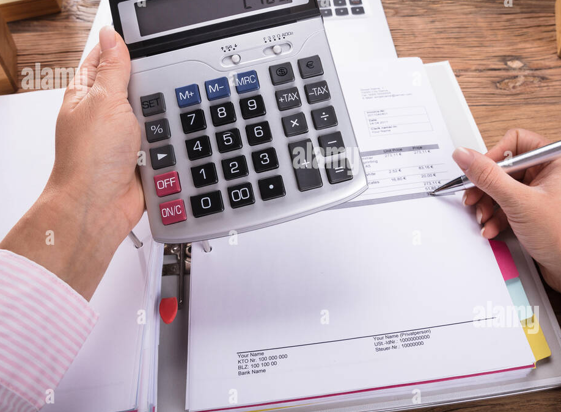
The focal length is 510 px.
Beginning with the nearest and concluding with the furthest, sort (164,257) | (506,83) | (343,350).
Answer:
(343,350), (164,257), (506,83)

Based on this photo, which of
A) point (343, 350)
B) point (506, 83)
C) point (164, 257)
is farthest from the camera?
point (506, 83)

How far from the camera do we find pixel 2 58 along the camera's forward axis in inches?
25.3

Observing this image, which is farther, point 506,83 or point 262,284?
point 506,83

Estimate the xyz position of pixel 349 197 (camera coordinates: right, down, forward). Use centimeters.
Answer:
(6, -1, 45)

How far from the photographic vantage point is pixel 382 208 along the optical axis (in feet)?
1.69

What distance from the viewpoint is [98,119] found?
0.48m

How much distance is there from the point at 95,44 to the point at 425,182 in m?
0.48

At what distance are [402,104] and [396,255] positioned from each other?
7.8 inches

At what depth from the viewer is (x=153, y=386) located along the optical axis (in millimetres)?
455

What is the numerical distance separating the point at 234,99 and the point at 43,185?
229mm

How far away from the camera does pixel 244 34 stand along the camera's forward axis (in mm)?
512

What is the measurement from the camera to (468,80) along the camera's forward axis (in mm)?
636

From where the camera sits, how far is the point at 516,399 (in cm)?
44

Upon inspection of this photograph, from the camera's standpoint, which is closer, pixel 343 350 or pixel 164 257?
pixel 343 350

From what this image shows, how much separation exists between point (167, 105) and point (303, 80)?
13 centimetres

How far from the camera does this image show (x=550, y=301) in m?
0.48

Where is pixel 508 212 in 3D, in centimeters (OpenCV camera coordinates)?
(22, 1, 48)

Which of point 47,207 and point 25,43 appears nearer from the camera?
point 47,207

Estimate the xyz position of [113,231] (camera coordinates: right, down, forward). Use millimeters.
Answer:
(-153, 23, 486)

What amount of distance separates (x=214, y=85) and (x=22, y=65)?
34 cm

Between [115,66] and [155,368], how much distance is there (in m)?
0.28

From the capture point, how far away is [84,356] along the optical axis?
0.46m
